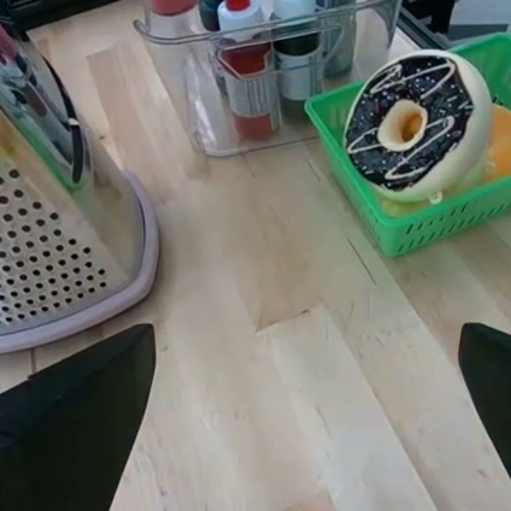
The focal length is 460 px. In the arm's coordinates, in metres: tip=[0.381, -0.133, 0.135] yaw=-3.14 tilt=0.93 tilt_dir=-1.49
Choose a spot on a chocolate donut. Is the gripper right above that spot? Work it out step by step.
Chocolate donut: pixel (422, 112)
Where the gripper would land: (319, 455)
Error right in the image: about 0.064 m
Error up in the image: about 0.154 m
Image right, in the arm's axes = (cos(yaw), sin(yaw)) = (cos(-3.14), sin(-3.14)) = (-1.000, -0.002)
Image up, in the arm's axes = (-sin(yaw), cos(yaw)) = (0.002, -1.000)
Move = error right * image right + error up * image up = 0.064 * (-1.000, -0.002) + 0.154 * (0.002, -1.000) = (-0.064, -0.154) m
New position = tip + move = (0.381, -0.133) + (-0.064, -0.154) = (0.317, -0.287) m
Length of the move = sqrt((-0.064)^2 + (-0.154)^2) = 0.167 m
Lined up (within 0.02 m)? 0.167 >= 0.02, so no
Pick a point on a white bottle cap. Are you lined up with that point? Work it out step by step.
White bottle cap: pixel (229, 22)
Where the gripper would land: (319, 455)
Error right in the image: about -0.042 m
Error up in the image: about 0.234 m
Image right, in the arm's axes = (cos(yaw), sin(yaw)) = (cos(-3.14), sin(-3.14)) = (-1.000, -0.002)
Image up, in the arm's axes = (-sin(yaw), cos(yaw)) = (0.002, -1.000)
Move = error right * image right + error up * image up = -0.042 * (-1.000, -0.002) + 0.234 * (0.002, -1.000) = (0.042, -0.234) m
New position = tip + move = (0.381, -0.133) + (0.042, -0.234) = (0.423, -0.367) m
Length of the move = sqrt(0.042^2 + (-0.234)^2) = 0.238 m
Lined up (within 0.02 m)? 0.238 >= 0.02, so no
